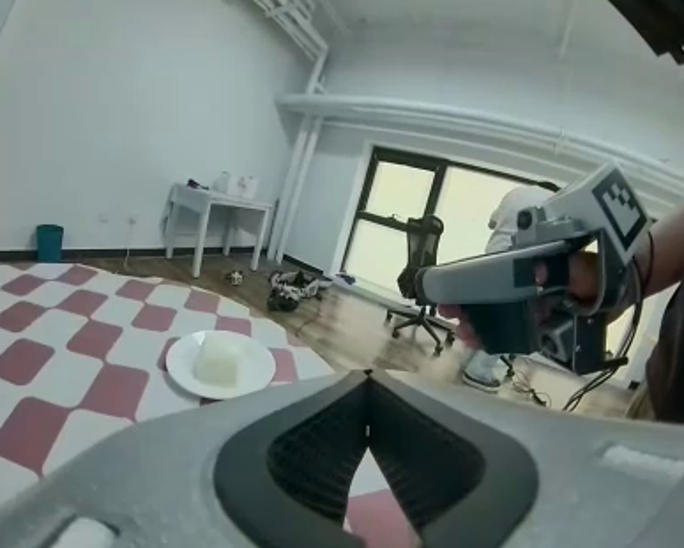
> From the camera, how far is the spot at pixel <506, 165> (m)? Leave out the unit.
2.42
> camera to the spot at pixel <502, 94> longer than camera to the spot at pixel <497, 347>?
Yes.
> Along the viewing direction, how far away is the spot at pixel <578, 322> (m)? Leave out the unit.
0.15
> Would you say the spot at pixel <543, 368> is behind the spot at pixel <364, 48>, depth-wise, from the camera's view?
No.
